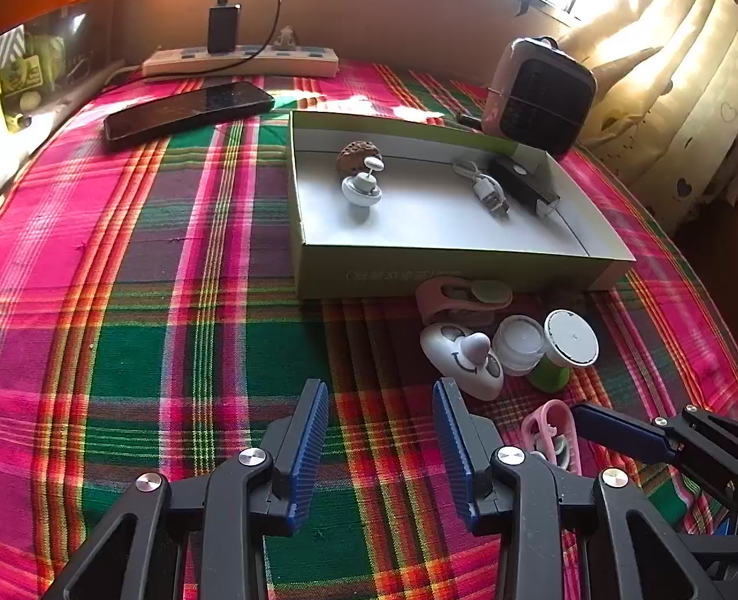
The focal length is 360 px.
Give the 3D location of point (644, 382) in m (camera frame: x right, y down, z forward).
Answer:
(0.190, 0.058, 0.187)

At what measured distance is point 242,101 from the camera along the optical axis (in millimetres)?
274

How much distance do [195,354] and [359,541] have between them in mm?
102

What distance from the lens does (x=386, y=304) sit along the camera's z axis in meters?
0.180

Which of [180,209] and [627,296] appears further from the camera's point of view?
[627,296]

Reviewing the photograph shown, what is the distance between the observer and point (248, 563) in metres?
0.047

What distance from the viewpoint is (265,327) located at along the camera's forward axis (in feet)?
0.518

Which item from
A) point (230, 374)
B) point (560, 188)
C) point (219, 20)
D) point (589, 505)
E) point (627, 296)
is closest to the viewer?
point (589, 505)

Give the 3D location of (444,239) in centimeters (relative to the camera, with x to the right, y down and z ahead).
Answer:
(4.8, -3.9, 22.1)

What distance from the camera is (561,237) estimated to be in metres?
0.260

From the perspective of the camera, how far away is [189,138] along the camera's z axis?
24.0 centimetres

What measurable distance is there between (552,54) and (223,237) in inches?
13.93

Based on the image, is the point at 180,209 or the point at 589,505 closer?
the point at 589,505

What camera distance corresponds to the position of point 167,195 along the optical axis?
197 millimetres

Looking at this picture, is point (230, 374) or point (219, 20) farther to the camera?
point (219, 20)

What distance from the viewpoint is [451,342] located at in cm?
14.8

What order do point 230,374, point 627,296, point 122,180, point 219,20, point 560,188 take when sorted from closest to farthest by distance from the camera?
point 230,374
point 122,180
point 627,296
point 560,188
point 219,20

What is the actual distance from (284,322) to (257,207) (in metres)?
0.084

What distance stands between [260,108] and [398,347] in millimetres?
255

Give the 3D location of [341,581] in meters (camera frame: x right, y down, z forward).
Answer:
(-0.011, 0.101, 0.098)

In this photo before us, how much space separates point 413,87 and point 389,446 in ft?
1.530

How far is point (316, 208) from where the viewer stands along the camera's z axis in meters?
0.211

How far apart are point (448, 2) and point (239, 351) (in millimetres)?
612
